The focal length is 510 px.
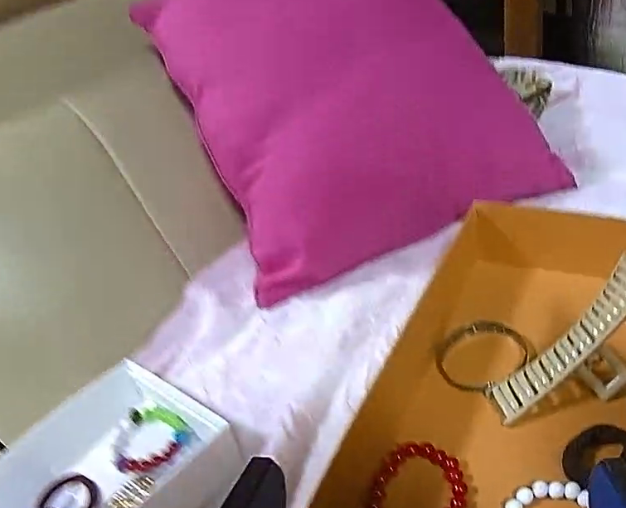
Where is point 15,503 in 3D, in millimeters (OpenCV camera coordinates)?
(-231, 164, 296)

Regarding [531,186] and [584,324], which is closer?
[584,324]

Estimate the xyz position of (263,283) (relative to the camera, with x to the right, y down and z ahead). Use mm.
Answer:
(-44, 25, 448)

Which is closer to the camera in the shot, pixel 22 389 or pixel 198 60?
pixel 22 389

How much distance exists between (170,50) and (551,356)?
0.44m

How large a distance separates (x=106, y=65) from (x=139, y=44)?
51mm

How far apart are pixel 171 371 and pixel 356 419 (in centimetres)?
20.9

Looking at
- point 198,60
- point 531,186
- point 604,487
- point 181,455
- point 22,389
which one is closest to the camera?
point 604,487

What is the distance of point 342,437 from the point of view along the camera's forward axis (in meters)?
0.24

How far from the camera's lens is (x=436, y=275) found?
0.34m

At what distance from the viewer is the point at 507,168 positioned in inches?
19.67

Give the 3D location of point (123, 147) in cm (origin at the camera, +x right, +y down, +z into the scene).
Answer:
(-18.4, -10.4, 46.1)

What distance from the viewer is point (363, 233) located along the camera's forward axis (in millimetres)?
442

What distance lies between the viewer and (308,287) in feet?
1.47

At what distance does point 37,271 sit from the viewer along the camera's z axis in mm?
400

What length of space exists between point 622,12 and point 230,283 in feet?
3.33

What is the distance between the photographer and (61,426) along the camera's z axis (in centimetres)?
33.9

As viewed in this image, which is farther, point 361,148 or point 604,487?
point 361,148

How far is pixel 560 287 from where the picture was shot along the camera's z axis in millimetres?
371

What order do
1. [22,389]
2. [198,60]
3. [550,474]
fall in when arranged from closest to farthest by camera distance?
[550,474] < [22,389] < [198,60]

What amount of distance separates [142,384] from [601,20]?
112.6 centimetres

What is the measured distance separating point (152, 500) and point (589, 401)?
275 mm

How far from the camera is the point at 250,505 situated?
9.3cm
